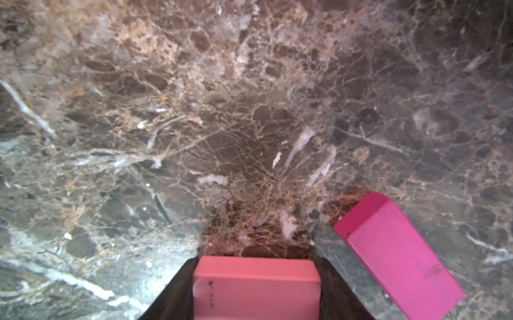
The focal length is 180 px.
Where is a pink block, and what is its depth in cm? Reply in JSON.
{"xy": [376, 230], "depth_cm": 8.5}
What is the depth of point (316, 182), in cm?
9.7
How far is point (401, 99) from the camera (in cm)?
9.5
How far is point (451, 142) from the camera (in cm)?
9.6
